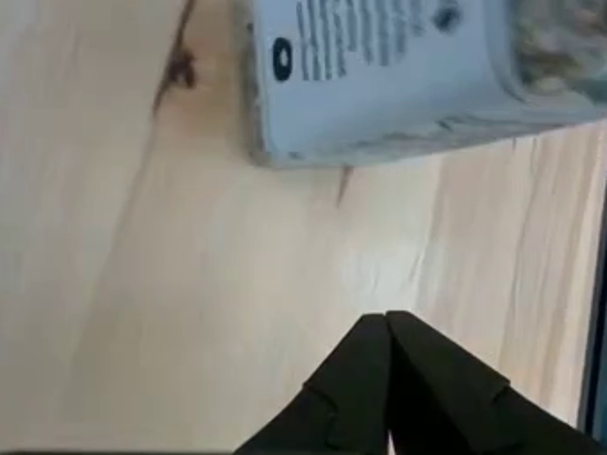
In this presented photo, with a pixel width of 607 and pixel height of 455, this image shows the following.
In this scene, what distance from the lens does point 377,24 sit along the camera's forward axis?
108mm

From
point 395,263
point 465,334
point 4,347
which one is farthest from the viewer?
point 465,334

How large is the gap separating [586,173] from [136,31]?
227 millimetres

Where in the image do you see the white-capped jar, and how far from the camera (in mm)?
(481,25), 91 mm

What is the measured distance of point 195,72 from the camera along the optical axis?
0.486 feet

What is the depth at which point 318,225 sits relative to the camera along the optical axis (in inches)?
6.77

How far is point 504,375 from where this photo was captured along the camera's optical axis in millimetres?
229

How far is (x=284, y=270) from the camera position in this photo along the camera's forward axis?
0.537 feet

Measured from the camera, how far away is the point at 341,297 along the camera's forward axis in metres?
0.18

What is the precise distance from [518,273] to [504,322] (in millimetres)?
22

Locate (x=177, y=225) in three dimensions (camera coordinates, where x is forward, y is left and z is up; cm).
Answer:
(14.4, 3.1, 0.0)

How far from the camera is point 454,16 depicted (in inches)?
3.71

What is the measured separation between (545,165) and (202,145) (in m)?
0.17

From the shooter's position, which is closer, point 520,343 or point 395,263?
point 395,263

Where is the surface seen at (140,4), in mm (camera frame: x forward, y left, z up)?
(140, 39, 53)

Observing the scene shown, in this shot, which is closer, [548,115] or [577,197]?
[548,115]

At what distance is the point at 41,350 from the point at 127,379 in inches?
0.81

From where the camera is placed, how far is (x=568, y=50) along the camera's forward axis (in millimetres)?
83
